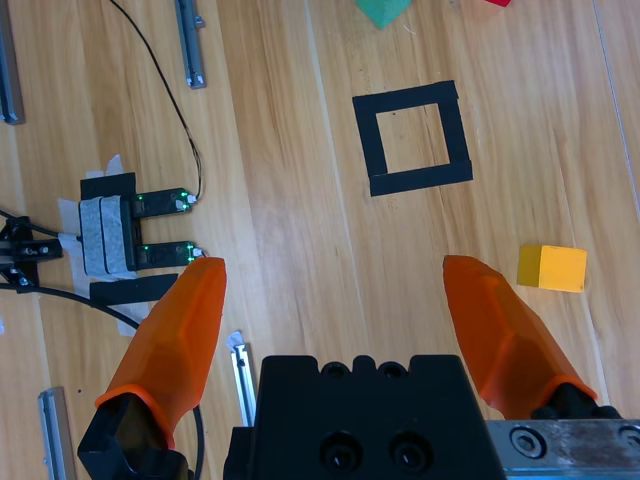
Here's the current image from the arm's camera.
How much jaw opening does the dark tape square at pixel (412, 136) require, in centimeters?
Around 10.0 centimeters across.

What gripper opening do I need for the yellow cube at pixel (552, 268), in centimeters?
It's about 3.8 centimeters across.

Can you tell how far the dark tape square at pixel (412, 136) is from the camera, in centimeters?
Close to 38.7 centimeters.

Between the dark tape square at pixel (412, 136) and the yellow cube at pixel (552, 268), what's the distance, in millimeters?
Estimated: 176 millimeters.

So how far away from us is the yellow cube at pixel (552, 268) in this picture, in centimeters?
Somewhere near 34.0 centimeters.

